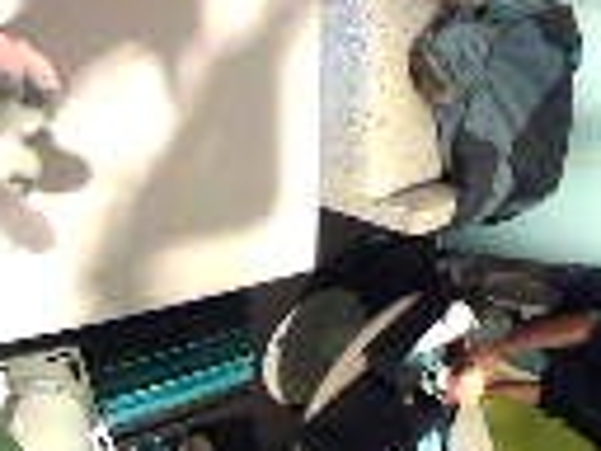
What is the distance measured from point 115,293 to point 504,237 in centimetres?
203.4

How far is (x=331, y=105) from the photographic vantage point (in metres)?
1.081

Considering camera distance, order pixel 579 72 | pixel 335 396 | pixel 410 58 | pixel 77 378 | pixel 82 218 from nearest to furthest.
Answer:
pixel 82 218, pixel 77 378, pixel 410 58, pixel 335 396, pixel 579 72

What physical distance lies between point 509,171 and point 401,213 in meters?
0.476

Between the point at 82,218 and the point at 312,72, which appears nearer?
the point at 82,218

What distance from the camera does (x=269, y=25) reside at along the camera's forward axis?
1.213 feet

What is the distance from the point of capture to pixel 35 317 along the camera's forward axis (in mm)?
295

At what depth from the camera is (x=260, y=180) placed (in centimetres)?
41.5

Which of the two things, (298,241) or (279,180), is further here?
(298,241)

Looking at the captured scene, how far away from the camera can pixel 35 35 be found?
238mm

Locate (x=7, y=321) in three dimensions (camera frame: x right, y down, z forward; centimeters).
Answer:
(-28.7, 9.8, 27.8)

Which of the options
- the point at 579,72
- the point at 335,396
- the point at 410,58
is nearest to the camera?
the point at 410,58

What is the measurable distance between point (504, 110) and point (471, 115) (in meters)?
0.121

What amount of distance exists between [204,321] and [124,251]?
169mm

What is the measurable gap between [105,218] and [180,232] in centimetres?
8.1

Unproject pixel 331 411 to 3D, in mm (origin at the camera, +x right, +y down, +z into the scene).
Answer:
(91, 575, 1021)

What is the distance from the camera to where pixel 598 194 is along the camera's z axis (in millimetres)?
1368

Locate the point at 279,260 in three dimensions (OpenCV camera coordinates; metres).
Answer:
(-0.028, 0.046, 0.459)

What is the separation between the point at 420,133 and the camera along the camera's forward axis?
42.30 inches

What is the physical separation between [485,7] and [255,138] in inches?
43.55

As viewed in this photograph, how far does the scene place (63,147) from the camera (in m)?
0.281

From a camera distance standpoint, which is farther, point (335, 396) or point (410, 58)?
point (335, 396)

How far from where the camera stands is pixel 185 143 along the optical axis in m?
0.351
